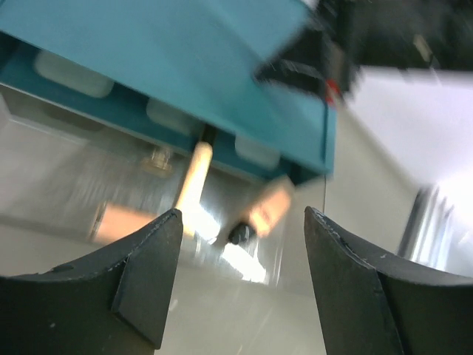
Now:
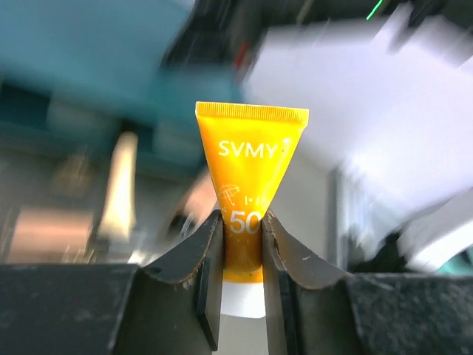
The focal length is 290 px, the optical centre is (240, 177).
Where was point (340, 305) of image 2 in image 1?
on the gripper
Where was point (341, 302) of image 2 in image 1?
on the gripper
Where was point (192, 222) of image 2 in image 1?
[250, 234]
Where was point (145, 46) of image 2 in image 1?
[242, 53]
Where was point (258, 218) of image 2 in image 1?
moved
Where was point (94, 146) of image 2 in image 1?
[179, 142]
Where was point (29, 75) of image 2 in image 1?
[135, 83]
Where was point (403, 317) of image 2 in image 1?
on the gripper
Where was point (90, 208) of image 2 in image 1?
[167, 191]
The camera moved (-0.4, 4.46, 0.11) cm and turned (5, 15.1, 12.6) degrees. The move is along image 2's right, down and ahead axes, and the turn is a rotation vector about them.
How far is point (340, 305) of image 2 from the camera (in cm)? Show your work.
Match in image 1: it moves with the camera, so can't triangulate
Depth by eye ≈ 3.7 cm
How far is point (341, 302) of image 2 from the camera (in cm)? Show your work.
Match in image 1: it moves with the camera, so can't triangulate
Depth by eye ≈ 3.7 cm
